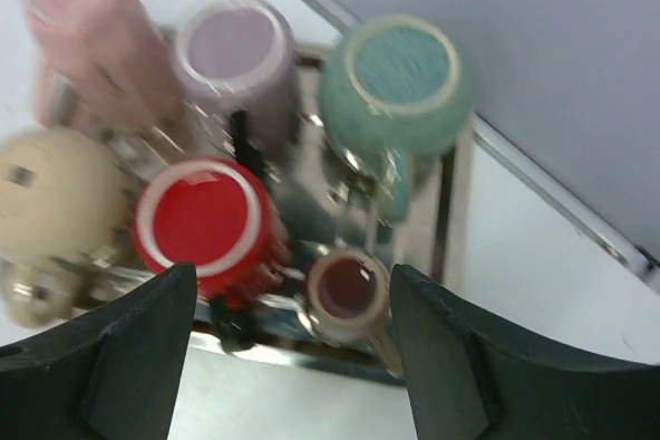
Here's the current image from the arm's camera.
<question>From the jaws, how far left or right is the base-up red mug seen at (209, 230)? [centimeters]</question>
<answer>left: 5.0</answer>
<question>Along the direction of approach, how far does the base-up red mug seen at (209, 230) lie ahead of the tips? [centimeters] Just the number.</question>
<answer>7.6</answer>
